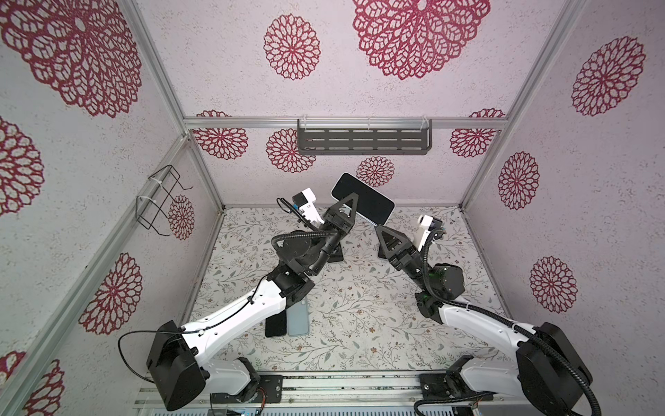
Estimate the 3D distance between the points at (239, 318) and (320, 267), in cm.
18.8
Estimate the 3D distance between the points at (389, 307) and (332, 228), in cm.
49.8
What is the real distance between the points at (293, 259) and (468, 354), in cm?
70.6
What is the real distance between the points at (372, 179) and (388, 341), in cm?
68.7
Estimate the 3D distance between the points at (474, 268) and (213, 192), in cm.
116.8
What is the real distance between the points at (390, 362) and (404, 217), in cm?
63.0
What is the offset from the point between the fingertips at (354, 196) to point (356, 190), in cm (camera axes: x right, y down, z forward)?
0.4, -1.4, 0.3
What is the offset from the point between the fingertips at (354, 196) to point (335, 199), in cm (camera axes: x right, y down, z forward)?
-4.7, 0.9, -1.4
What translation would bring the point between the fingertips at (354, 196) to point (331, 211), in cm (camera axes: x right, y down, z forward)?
-5.5, 4.2, -6.0
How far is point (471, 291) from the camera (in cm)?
96.2
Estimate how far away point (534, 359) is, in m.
0.418
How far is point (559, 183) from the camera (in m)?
0.768
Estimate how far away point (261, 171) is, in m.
1.124
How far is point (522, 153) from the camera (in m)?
0.914
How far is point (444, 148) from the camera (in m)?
1.055
